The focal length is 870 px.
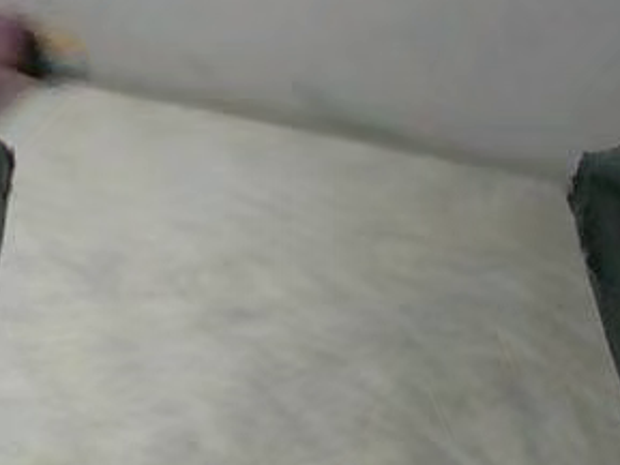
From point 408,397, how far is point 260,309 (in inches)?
6.72

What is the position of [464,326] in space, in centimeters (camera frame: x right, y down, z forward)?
(15.6, 9.5, 94.0)

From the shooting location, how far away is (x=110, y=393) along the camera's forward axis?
74.9 cm

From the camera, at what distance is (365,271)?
1.005m

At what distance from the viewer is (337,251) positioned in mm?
1034

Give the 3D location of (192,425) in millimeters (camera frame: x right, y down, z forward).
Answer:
(-98, 157, 735)

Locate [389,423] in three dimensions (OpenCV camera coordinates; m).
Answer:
(0.066, 0.162, 0.788)

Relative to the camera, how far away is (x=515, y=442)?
2.622ft

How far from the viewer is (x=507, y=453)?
78.6 cm

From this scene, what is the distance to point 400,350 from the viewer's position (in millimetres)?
885

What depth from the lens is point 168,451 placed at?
705mm

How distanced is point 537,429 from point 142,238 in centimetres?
44.9

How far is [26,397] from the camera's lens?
0.726 m

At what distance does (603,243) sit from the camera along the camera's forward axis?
102mm
